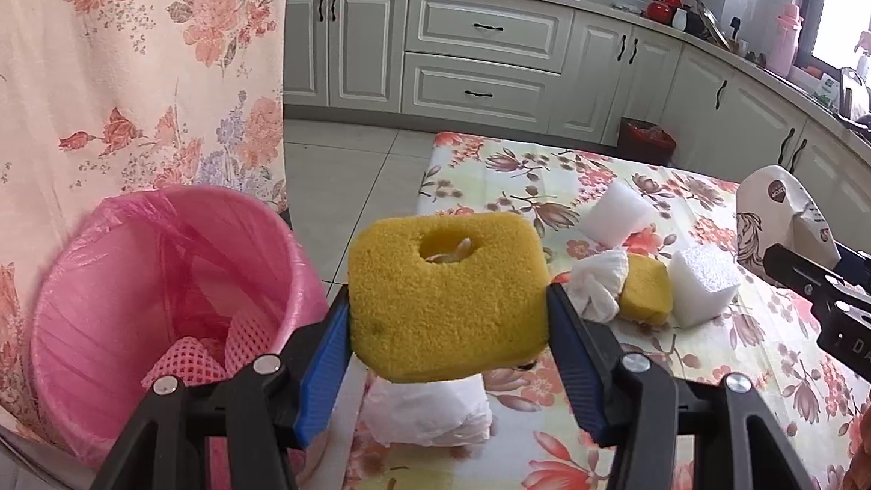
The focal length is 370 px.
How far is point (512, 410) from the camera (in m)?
0.228
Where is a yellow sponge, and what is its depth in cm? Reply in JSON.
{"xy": [425, 321], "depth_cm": 10.5}
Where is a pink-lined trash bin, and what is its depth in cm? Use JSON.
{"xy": [188, 283], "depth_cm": 30.7}
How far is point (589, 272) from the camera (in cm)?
29.4
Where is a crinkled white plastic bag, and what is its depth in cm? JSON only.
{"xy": [445, 413], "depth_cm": 17.4}
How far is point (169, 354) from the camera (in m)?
0.259
